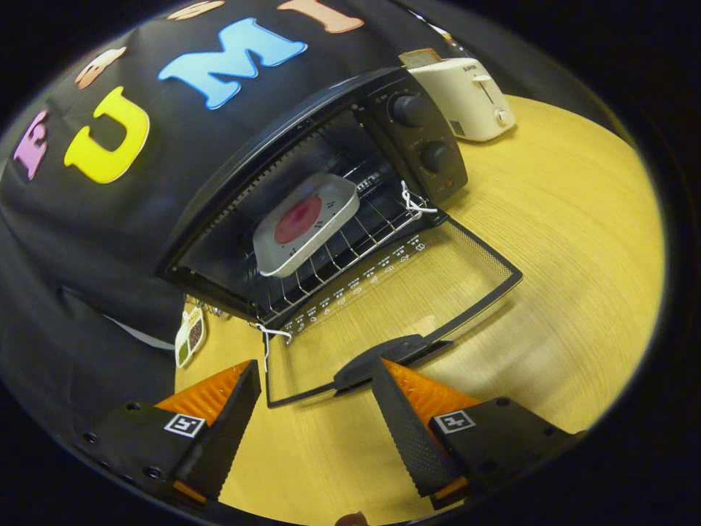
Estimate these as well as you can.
Find the distance between the small multi-coloured card @ [190, 336] and the camera. Answer in a sentence. From the lens, the small multi-coloured card @ [190, 336] is about 44 cm away.
how far the spot at [453, 367] from the small multi-coloured card @ [190, 336]
Answer in a sentence. The distance separating the spot at [453, 367] and the small multi-coloured card @ [190, 336] is roughly 54 cm.
How much farther than the spot at [493, 324] is the spot at [136, 226] from the camera? Answer in a sentence. Taking the spot at [493, 324] as the reference, the spot at [136, 226] is farther away by 32 cm.
How far do you reckon the spot at [459, 237] is from the spot at [493, 324]? Answer in a sentence. The actual distance between the spot at [459, 237] and the spot at [493, 324] is close to 11 cm.
